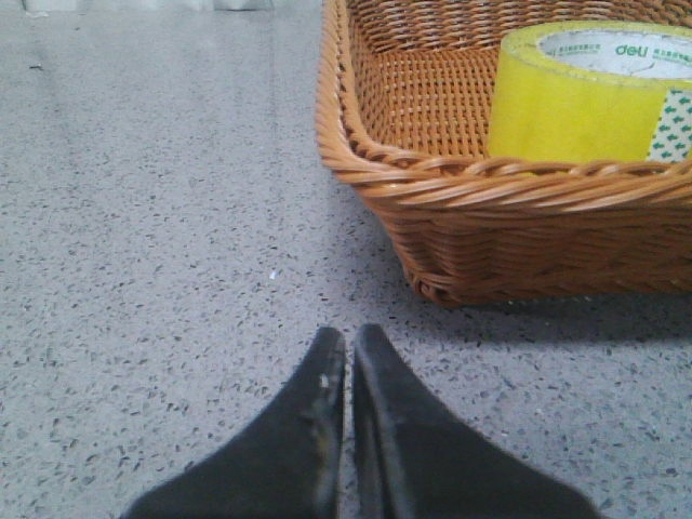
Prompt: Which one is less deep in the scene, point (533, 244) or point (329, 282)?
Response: point (533, 244)

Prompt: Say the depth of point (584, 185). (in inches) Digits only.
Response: 5.2

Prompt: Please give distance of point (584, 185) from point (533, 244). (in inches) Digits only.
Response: 1.2

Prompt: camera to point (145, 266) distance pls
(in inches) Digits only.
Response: 8.5

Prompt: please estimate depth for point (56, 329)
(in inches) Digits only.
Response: 7.5

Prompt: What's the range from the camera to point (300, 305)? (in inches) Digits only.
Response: 7.8

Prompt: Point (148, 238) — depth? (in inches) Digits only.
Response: 9.2

